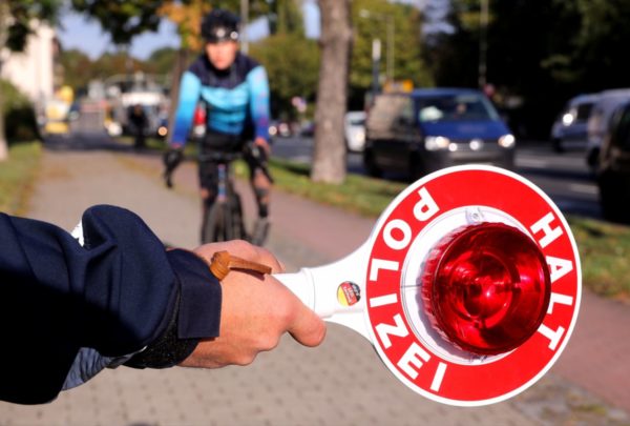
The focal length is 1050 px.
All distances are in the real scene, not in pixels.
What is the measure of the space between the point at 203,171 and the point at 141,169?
1886 centimetres

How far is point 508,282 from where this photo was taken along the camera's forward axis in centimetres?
152

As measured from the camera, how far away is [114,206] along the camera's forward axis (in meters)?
1.52

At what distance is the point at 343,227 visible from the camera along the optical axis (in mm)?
13492

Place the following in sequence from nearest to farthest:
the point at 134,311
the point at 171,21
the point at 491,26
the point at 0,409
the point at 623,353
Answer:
the point at 134,311 → the point at 0,409 → the point at 623,353 → the point at 171,21 → the point at 491,26

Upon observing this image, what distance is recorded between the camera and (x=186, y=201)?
1689cm

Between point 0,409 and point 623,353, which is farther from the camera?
point 623,353

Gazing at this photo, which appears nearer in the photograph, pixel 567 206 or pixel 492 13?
pixel 567 206

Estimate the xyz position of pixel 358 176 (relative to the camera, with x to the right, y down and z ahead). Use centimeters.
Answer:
(101, -85, 2433)

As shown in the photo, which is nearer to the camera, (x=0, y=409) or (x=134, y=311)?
(x=134, y=311)

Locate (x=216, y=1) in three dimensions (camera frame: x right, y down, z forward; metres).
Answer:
(-3.21, -6.91, 34.34)

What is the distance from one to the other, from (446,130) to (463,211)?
1762 centimetres

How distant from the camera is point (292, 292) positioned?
151cm

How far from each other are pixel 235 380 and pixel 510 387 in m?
4.37

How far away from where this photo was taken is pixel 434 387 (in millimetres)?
1578

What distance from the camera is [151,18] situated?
35.4m

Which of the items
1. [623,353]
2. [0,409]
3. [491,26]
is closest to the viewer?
[0,409]

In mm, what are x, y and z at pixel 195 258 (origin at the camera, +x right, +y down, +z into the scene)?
(-171, 65, 1506)

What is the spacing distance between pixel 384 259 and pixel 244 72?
18.1 ft

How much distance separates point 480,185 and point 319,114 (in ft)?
64.5

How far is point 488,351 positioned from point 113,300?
545 millimetres

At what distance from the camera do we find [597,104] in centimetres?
2816

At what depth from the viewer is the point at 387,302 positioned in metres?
1.54
